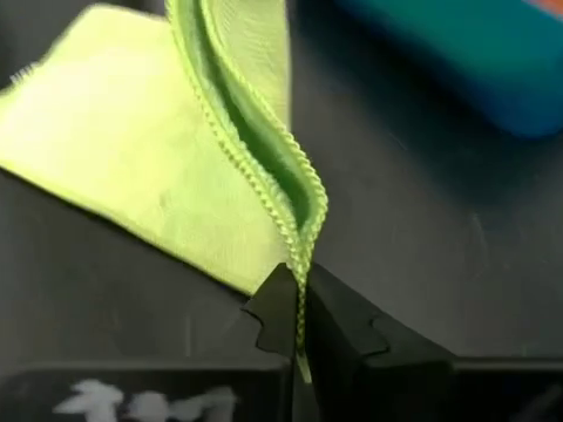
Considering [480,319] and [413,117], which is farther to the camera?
[413,117]

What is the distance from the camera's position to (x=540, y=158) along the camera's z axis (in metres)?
0.192

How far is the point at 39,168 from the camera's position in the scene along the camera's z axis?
0.683ft

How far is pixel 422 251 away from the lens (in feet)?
0.558

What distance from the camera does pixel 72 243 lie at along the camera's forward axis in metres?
0.184

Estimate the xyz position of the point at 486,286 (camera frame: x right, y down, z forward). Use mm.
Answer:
(84, 31, 160)

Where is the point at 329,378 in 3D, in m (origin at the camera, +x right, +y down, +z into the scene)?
(0.009, 0.033, 0.076)

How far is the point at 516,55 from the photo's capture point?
0.585 feet

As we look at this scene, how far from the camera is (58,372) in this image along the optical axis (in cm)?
3.3

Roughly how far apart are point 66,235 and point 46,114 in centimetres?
9.3

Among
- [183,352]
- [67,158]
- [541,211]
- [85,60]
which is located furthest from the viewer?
[85,60]

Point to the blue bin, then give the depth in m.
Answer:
(493, 59), 0.191 m

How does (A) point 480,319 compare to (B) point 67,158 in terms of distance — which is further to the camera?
(B) point 67,158

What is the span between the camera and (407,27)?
0.231m

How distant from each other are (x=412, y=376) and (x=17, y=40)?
366 millimetres

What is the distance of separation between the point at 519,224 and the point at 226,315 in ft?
0.445

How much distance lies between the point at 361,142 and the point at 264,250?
8.1cm

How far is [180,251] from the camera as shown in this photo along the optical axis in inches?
6.95
